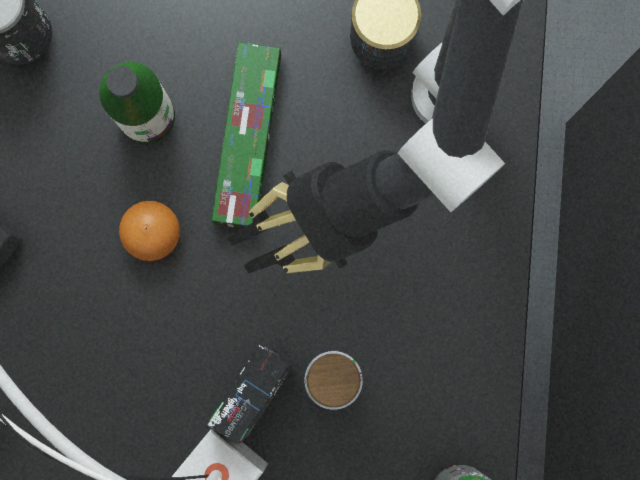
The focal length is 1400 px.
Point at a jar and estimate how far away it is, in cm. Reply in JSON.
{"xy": [333, 380], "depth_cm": 143.9}
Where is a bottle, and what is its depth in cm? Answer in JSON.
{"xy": [137, 102], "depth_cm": 142.6}
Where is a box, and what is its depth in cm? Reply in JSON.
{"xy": [250, 394], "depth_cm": 138.4}
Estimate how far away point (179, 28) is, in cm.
159.8
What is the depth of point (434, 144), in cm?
112.3
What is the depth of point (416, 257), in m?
1.573
